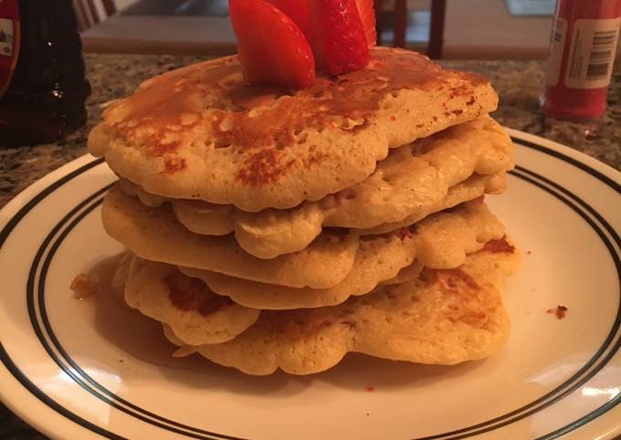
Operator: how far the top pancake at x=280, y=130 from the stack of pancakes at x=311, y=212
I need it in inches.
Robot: About 1.2 in
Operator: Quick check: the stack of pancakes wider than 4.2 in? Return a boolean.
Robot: True
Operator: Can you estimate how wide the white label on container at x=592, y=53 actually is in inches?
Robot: About 0.9 in
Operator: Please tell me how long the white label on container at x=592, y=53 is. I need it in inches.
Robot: About 1.4 in
